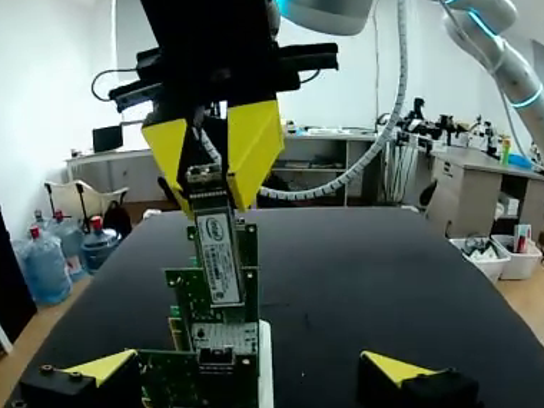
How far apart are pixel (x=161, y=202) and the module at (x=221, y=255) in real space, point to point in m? Approx. 3.26 m.
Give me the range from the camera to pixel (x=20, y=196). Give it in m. Approx. 1.72 m.
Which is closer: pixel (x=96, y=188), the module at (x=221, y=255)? The module at (x=221, y=255).
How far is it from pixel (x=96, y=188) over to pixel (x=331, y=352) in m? Approx. 3.27 m.
